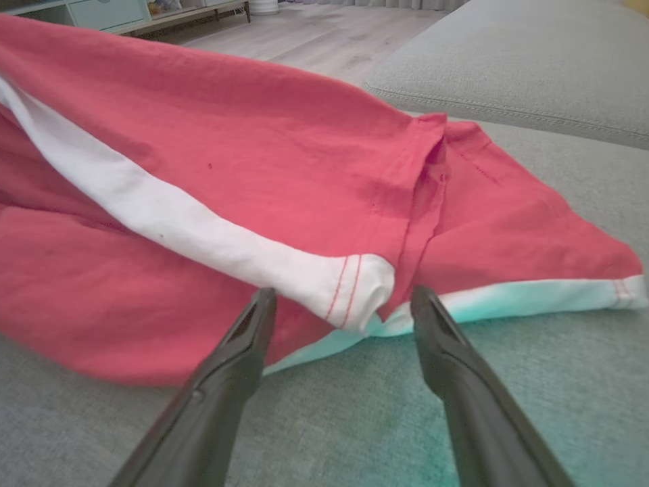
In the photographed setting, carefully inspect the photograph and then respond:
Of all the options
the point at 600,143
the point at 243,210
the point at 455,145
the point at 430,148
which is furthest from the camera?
the point at 600,143

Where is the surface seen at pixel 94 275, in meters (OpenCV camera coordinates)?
(-0.085, 0.012, 0.125)

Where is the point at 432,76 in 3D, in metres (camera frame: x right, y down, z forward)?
(0.151, -0.232, 0.474)

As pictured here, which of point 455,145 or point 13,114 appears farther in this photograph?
point 455,145

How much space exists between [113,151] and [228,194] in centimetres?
5.1

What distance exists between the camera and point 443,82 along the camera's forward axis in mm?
463

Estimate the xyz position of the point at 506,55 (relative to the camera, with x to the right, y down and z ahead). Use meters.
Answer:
(0.265, -0.275, 0.490)

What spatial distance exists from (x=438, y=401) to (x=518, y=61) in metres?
0.532

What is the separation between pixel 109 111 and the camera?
0.167 meters

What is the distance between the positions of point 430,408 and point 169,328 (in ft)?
0.307

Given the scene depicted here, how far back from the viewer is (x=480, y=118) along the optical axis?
43.5 cm

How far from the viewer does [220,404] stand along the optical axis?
2.71 inches

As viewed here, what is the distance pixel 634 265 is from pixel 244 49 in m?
2.360

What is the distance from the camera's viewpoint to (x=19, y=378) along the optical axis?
122 millimetres

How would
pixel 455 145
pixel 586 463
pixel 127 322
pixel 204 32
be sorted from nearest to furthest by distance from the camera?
pixel 586 463 < pixel 127 322 < pixel 455 145 < pixel 204 32

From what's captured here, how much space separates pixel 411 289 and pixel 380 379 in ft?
0.114

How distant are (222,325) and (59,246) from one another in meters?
0.070

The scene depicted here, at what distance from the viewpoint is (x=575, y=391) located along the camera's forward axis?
102 mm

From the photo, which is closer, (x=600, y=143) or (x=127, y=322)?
(x=127, y=322)

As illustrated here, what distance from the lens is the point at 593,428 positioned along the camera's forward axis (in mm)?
93

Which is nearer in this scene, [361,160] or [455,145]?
[361,160]

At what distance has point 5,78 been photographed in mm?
151

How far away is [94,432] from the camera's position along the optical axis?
0.106 m
